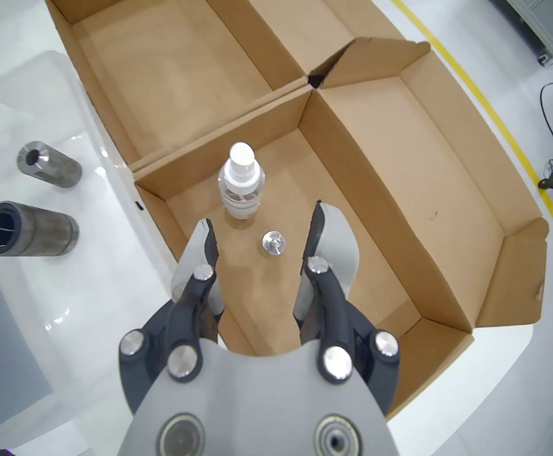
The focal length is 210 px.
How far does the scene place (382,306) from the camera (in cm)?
26.1

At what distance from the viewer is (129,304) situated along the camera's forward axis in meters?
0.239

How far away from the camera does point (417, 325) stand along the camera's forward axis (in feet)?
0.842

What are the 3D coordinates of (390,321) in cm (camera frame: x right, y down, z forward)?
(16.1, 13.0, 25.9)

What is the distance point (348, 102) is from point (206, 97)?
7.28 inches

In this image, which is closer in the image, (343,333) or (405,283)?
(343,333)

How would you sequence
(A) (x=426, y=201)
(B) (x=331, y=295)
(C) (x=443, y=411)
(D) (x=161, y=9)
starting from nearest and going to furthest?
(B) (x=331, y=295)
(A) (x=426, y=201)
(C) (x=443, y=411)
(D) (x=161, y=9)

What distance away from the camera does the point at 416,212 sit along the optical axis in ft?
0.713

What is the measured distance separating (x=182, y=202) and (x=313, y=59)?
23.1 cm

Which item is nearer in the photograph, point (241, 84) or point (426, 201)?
point (426, 201)

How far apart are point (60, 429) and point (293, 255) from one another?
0.347 meters

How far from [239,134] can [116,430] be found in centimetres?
36.4

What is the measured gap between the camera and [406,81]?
0.990 ft

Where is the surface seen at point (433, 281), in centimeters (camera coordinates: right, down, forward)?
(18.6, 6.8, 21.9)

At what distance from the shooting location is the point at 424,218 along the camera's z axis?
21.9 centimetres

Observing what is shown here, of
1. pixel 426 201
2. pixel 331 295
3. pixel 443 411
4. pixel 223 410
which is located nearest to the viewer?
pixel 223 410

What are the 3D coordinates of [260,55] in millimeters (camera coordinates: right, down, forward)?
(-9, -222, 267)

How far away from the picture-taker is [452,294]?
0.670 ft

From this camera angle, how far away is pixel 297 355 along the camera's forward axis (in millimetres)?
60

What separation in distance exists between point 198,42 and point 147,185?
0.239m

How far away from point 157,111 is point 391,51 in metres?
0.306

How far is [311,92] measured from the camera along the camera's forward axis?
0.739 feet

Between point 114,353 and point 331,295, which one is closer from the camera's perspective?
point 331,295
